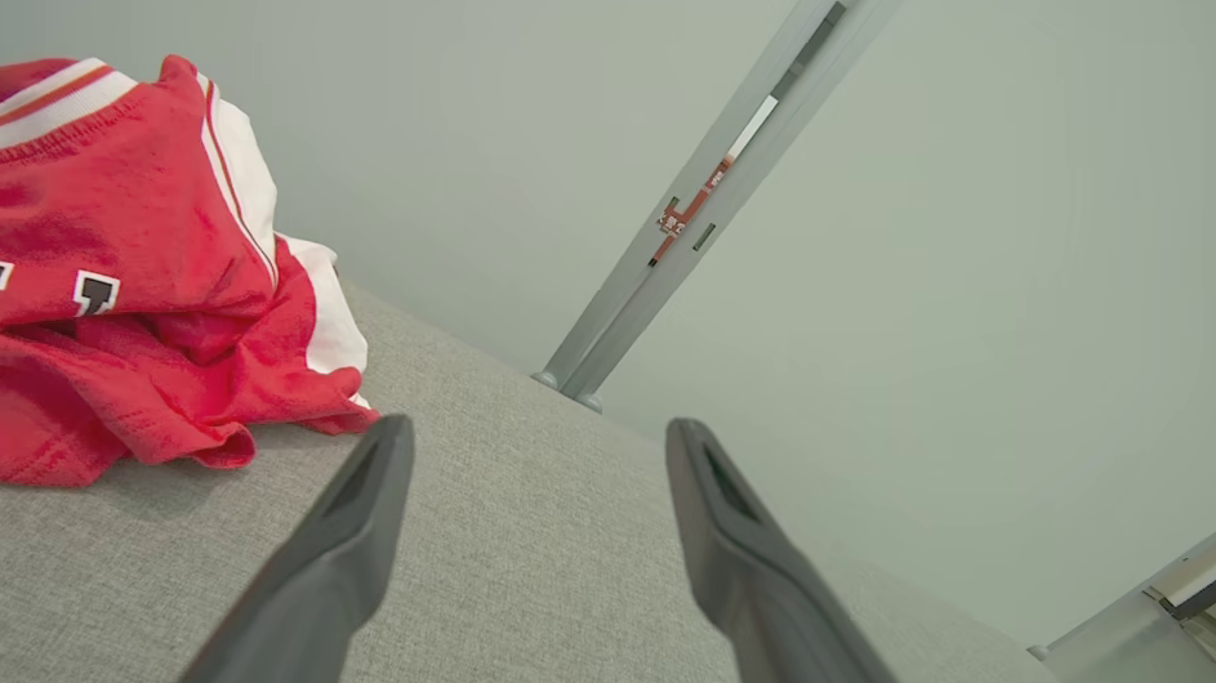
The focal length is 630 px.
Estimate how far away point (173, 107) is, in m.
0.24
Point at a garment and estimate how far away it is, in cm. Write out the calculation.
Location: (30, 273)
Edges: (2, 68), (50, 484)
Size in pixels = sqrt((50 - 2)^2 + (484 - 68)^2) = 419 px
Real size ≈ 14.8 cm
Depth = focal length * real size / size in pixels = 630 * 14.8 / 419 = 22.3 cm
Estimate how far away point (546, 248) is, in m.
0.72
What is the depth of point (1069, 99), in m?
0.62
